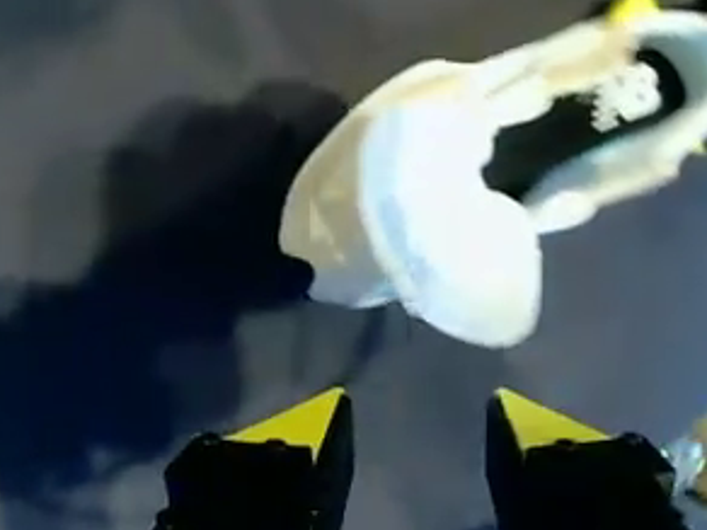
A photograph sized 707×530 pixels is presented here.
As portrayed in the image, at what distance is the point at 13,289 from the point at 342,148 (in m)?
0.221

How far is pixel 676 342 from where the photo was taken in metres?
0.371

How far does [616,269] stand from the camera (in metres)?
0.342

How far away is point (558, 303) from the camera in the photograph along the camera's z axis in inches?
13.23

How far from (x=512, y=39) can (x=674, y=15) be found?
0.348 ft

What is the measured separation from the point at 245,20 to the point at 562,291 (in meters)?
0.270

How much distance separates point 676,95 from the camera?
27.2cm

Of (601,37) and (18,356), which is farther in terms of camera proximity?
(18,356)

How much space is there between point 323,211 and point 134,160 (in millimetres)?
121

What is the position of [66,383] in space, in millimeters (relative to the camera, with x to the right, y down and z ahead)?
(-183, 79, 284)

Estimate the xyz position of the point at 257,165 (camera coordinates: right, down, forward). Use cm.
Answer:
(-5.4, -5.4, 28.0)

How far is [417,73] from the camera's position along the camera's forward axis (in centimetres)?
27.6

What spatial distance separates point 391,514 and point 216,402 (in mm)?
151

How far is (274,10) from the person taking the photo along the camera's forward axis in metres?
0.262

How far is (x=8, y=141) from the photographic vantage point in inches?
9.76

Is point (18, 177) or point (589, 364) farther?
point (589, 364)

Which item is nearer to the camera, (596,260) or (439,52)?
(439,52)

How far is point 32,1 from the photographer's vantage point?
0.232m

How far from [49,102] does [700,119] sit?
1.245 ft

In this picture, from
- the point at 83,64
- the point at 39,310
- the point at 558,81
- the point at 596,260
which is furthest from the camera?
the point at 596,260

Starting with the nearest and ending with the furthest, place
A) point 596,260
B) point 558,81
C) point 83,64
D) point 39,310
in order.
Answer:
point 558,81
point 83,64
point 39,310
point 596,260

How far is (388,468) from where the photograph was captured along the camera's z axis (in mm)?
336

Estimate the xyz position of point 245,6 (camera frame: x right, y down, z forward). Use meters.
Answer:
(-0.065, -0.143, 0.259)
